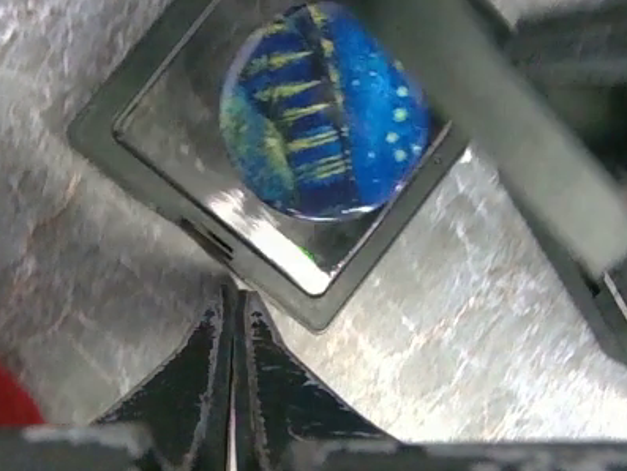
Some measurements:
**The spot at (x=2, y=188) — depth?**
13 cm

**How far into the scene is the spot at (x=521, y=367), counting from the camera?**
19 cm

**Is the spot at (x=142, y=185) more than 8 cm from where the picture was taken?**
yep

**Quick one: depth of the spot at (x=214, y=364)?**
10 cm

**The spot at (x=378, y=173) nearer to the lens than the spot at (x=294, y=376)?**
nope

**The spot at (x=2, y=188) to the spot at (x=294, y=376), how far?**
7 cm

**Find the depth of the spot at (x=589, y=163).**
10 cm

